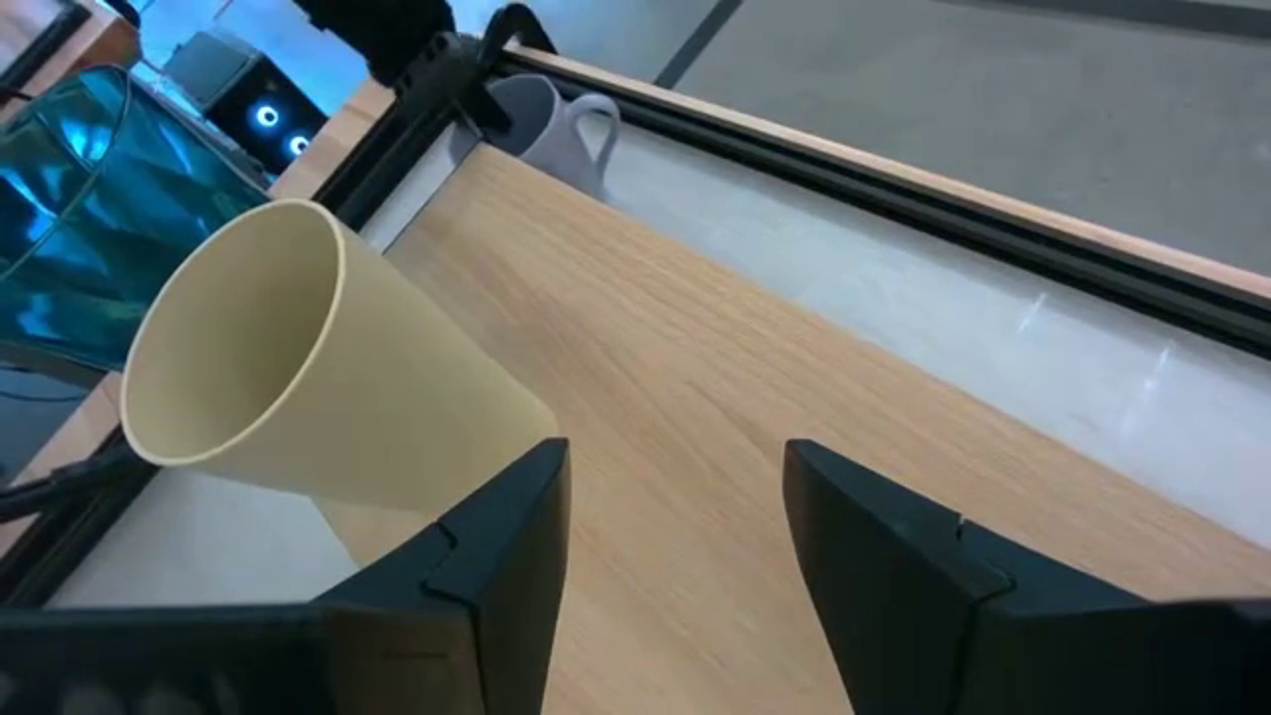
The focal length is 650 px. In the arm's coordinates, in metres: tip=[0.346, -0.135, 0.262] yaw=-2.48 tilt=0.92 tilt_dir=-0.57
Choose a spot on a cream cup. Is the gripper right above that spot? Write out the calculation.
Cream cup: at (300, 378)
Spot straight below the gripper: (818, 578)
Gap right in the picture ≈ -0.089 m
Gap up in the picture ≈ 0.029 m
Picture right, in the arm's axes = (cos(yaw), sin(yaw)) = (cos(-2.48), sin(-2.48)) = (-0.789, -0.614)
Picture up, in the arm's axes = (-sin(yaw), cos(yaw)) = (0.614, -0.789)
Move = gap right × picture right + gap up × picture up = -0.089 × (-0.789, -0.614) + 0.029 × (0.614, -0.789) = (0.088, 0.032) m
Goal = tip + move = (0.346, -0.135) + (0.088, 0.032) = (0.434, -0.103) m
Distance to move = √(0.088² + 0.032²) = 0.094 m
Lined up (within 0.02 m)? 0.094 ≥ 0.02, so no
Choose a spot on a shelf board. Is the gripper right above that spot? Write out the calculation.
Shelf board: at (795, 358)
Spot straight below the gripper: (818, 578)
Gap right in the picture ≈ 0.001 m
Gap up in the picture ≈ 0.079 m
Picture right, in the arm's axes = (cos(yaw), sin(yaw)) = (cos(-2.48), sin(-2.48)) = (-0.789, -0.614)
Picture up, in the arm's axes = (-sin(yaw), cos(yaw)) = (0.614, -0.789)
Move = gap right × picture right + gap up × picture up = 0.001 × (-0.789, -0.614) + 0.079 × (0.614, -0.789) = (0.048, -0.063) m
Goal = tip + move = (0.346, -0.135) + (0.048, -0.063) = (0.394, -0.198) m
Distance to move = √(0.048² + (-0.063)²) = 0.079 m
Lined up (within 0.02 m)? 0.079 ≥ 0.02, so no
